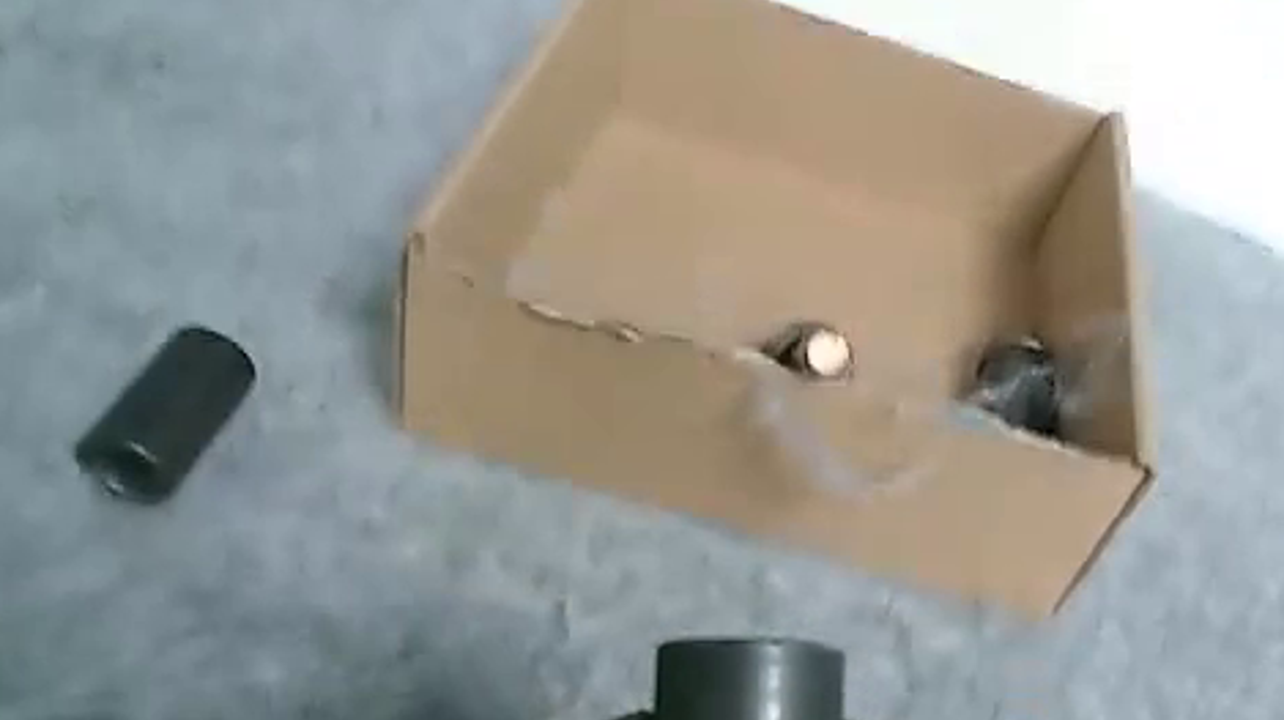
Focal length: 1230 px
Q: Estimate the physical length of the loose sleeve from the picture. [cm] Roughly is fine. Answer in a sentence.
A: From one end to the other, the loose sleeve is roughly 4 cm.
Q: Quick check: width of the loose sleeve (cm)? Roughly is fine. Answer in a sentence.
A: In reality, the loose sleeve is 2 cm wide.
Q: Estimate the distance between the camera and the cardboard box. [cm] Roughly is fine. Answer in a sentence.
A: The distance from the camera to the cardboard box is 25 cm.
